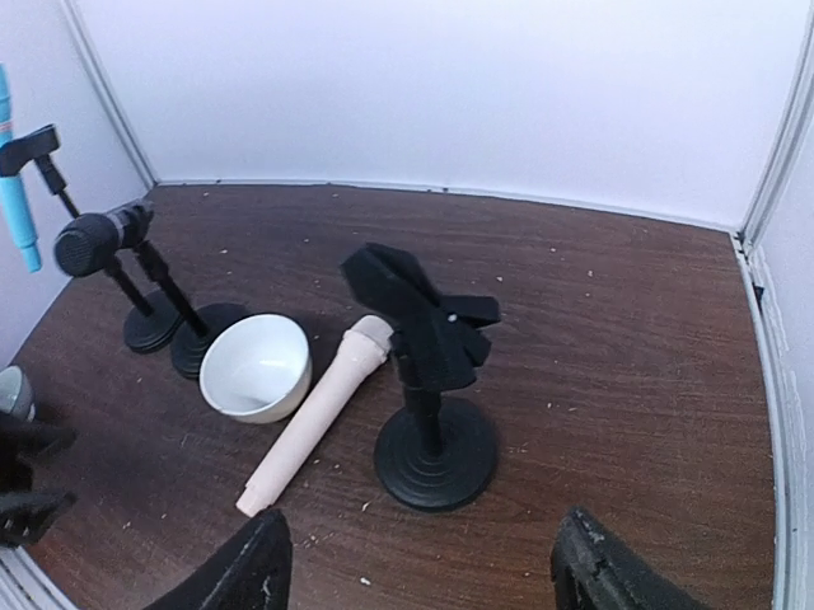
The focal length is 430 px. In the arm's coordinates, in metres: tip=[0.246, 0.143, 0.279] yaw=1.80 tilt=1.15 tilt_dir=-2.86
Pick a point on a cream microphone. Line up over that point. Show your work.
Cream microphone: at (363, 350)
Spot straight below the gripper: (462, 593)
Gap right in the image ≈ -0.081 m
Gap up in the image ≈ 0.222 m
Image right, in the arm's axes = (cos(yaw), sin(yaw)) = (cos(1.80), sin(1.80)) = (-0.227, 0.974)
Image up, in the arm's axes = (-sin(yaw), cos(yaw)) = (-0.974, -0.227)
Move = gap right * image right + gap up * image up = -0.081 * (-0.227, 0.974) + 0.222 * (-0.974, -0.227) = (-0.198, -0.129) m
Goal = tip + move = (0.246, 0.143) + (-0.198, -0.129) = (0.048, 0.014) m
Distance to move = sqrt((-0.198)^2 + (-0.129)^2) = 0.236 m
Already lined up (within 0.02 m)? 0.236 >= 0.02, so no
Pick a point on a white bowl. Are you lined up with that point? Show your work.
White bowl: at (256, 369)
Spot straight below the gripper: (462, 593)
Gap right in the image ≈ -0.204 m
Gap up in the image ≈ 0.221 m
Image right, in the arm's axes = (cos(yaw), sin(yaw)) = (cos(1.80), sin(1.80)) = (-0.227, 0.974)
Image up, in the arm's axes = (-sin(yaw), cos(yaw)) = (-0.974, -0.227)
Move = gap right * image right + gap up * image up = -0.204 * (-0.227, 0.974) + 0.221 * (-0.974, -0.227) = (-0.169, -0.249) m
Goal = tip + move = (0.246, 0.143) + (-0.169, -0.249) = (0.077, -0.106) m
Distance to move = sqrt((-0.169)^2 + (-0.249)^2) = 0.301 m
Lined up (within 0.02 m)? 0.301 >= 0.02, so no
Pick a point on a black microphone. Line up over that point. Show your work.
Black microphone: at (92, 238)
Spot straight below the gripper: (462, 593)
Gap right in the image ≈ -0.246 m
Gap up in the image ≈ 0.190 m
Image right, in the arm's axes = (cos(yaw), sin(yaw)) = (cos(1.80), sin(1.80)) = (-0.227, 0.974)
Image up, in the arm's axes = (-sin(yaw), cos(yaw)) = (-0.974, -0.227)
Move = gap right * image right + gap up * image up = -0.246 * (-0.227, 0.974) + 0.190 * (-0.974, -0.227) = (-0.129, -0.283) m
Goal = tip + move = (0.246, 0.143) + (-0.129, -0.283) = (0.117, -0.140) m
Distance to move = sqrt((-0.129)^2 + (-0.283)^2) = 0.311 m
Already lined up (within 0.02 m)? 0.311 >= 0.02, so no
